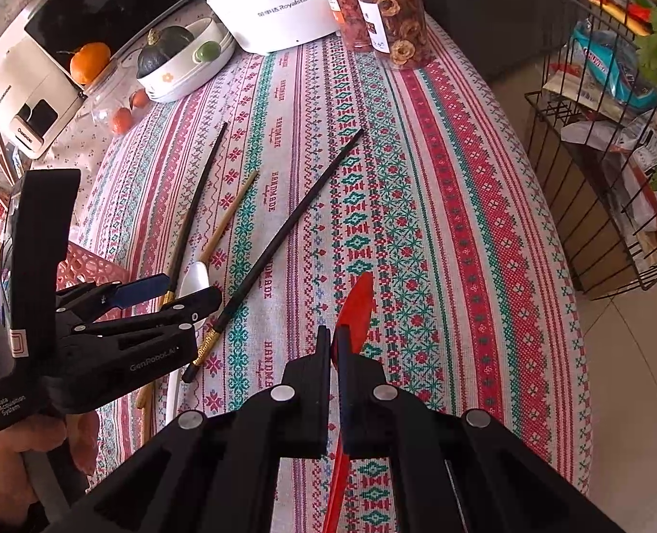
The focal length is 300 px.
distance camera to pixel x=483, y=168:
7.1in.
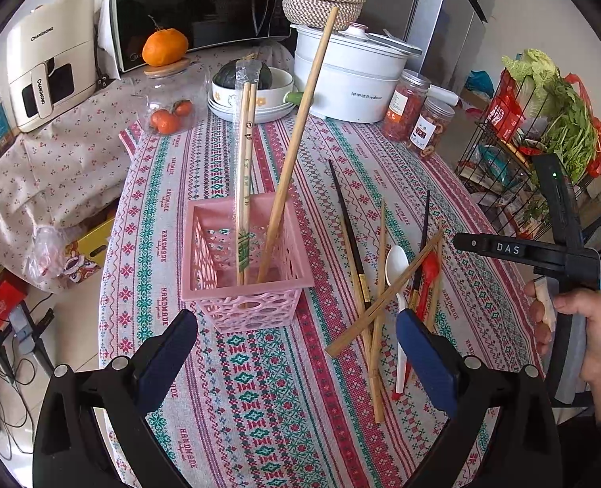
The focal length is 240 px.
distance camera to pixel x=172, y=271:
9.2in.
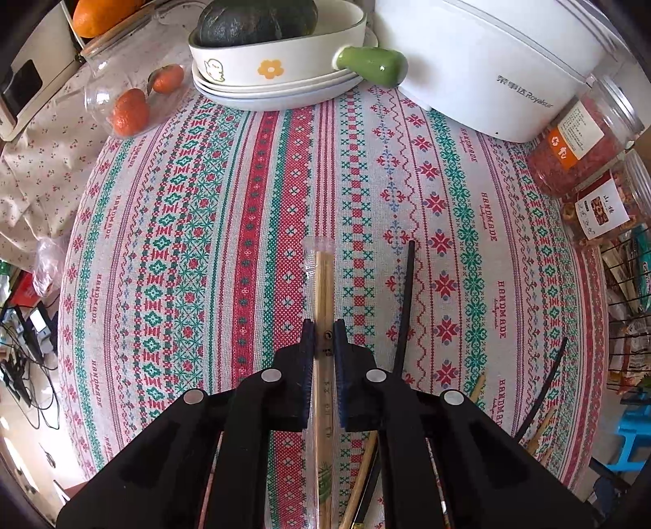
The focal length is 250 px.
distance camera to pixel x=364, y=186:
6.5in.
